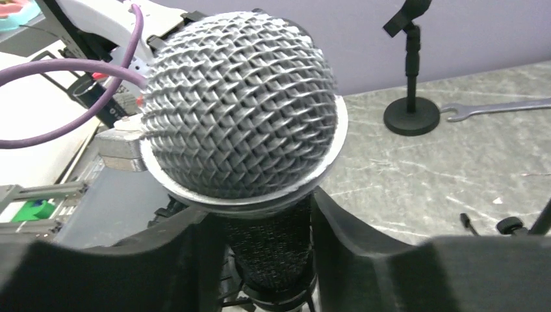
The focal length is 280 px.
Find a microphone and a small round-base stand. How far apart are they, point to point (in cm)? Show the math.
Microphone: at (245, 117), depth ≈ 7.4 cm
Small round-base stand: at (408, 123), depth ≈ 57.2 cm
Gap across the image ≈ 27.4 cm
Depth gap = 57.2 - 7.4 = 49.8 cm
Distance = √(gap across the image² + depth gap²) = √(27.4² + 49.8²) = 56.8 cm
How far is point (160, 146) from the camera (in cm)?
8.2
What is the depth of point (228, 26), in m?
0.081
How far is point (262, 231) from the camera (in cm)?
11.2
